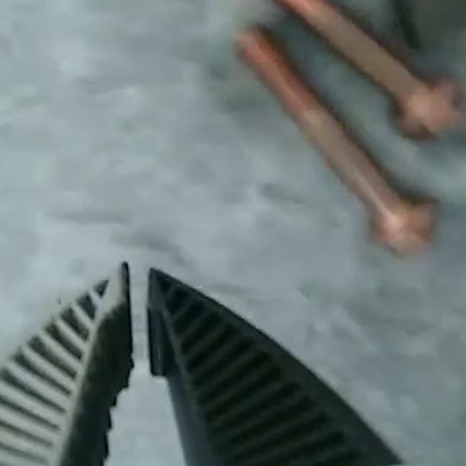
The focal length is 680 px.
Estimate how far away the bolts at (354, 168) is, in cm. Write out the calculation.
True size ≈ 7.4 cm
Edges: (236, 43), (424, 242)
Size in pixels = sqrt((424 - 236)^2 + (242 - 43)^2) = 274 px
Distance = focal length * true size / size in pixels = 680 * 7.4 / 274 = 18.4 cm
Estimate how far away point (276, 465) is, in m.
0.09
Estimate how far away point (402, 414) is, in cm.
20.0
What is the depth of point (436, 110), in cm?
18.0
